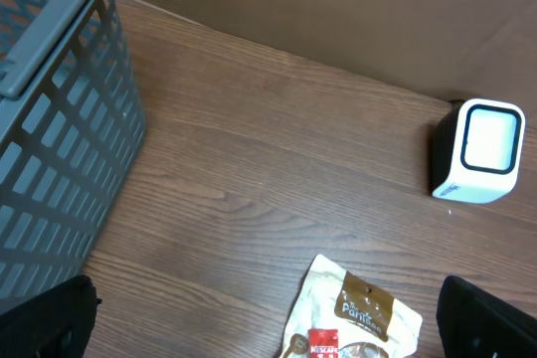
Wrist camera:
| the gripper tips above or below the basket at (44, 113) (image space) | below |
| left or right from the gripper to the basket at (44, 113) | left |
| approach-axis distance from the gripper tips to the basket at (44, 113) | 135 mm |
